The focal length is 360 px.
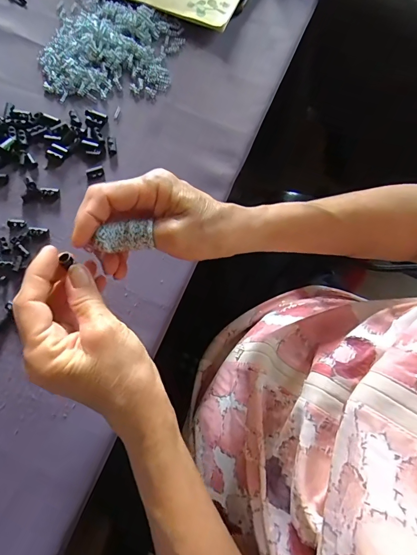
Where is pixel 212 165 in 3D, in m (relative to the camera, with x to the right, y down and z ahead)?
(0.003, -0.121, 0.377)

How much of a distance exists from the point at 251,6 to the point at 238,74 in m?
0.11

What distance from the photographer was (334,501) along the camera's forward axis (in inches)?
8.93

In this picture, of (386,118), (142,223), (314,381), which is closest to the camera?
(142,223)

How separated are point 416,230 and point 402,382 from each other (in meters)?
0.17

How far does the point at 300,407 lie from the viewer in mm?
277

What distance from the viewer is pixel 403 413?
218 millimetres

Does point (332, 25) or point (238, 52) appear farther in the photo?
point (332, 25)

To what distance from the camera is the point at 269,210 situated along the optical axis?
0.915ft

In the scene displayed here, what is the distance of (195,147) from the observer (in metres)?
0.38

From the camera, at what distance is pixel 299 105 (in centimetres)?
62.8

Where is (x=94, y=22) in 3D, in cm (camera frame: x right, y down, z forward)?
(-13.4, -30.2, 39.1)

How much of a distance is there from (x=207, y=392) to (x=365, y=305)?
6.79 inches

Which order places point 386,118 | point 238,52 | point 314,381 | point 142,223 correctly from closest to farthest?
point 142,223, point 314,381, point 238,52, point 386,118

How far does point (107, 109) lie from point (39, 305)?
262mm

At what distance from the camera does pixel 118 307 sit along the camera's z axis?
33.0 cm

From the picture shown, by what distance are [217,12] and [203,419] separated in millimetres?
462

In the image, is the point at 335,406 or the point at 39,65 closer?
the point at 335,406

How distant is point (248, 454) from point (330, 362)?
0.10m

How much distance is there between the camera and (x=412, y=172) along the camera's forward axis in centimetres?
69.1

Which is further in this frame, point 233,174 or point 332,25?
point 332,25

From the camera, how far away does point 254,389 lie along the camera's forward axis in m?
0.31

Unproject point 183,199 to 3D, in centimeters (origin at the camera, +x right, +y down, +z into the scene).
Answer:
(-1.7, -5.4, 23.8)
